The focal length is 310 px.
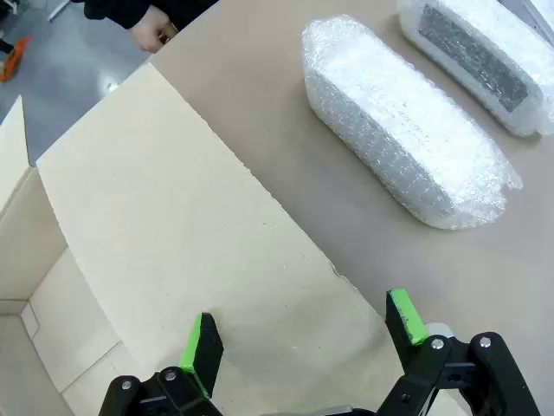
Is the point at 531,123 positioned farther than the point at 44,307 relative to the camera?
No

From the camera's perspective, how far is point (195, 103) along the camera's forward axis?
0.286 meters

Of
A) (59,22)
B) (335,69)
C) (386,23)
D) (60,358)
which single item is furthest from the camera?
(59,22)

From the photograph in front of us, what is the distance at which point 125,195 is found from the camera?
0.526ft

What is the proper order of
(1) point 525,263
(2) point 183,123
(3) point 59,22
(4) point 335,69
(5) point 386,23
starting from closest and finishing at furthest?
(2) point 183,123, (4) point 335,69, (1) point 525,263, (5) point 386,23, (3) point 59,22

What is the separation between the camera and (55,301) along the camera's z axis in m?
0.291

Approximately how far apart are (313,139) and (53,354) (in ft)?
1.264

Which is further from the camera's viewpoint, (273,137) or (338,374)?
(273,137)

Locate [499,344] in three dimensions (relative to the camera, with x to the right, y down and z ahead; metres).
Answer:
(0.073, 0.043, 0.077)

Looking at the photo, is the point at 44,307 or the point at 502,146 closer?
the point at 502,146

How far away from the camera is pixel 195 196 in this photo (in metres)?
0.150

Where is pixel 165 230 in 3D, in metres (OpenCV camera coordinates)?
(-0.056, 0.009, 0.152)

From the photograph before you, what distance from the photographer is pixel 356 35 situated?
178 millimetres

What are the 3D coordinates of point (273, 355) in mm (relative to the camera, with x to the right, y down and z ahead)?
(-1, 66, 133)

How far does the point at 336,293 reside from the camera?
0.130 m

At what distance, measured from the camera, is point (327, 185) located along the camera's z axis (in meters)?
0.251

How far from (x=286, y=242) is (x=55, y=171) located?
0.167m

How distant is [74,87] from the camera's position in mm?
1554

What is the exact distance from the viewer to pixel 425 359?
7.9 cm

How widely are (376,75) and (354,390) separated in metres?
0.173

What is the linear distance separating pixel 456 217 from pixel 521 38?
0.152 m

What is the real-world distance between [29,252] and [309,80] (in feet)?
1.060

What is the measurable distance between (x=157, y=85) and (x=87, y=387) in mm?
327
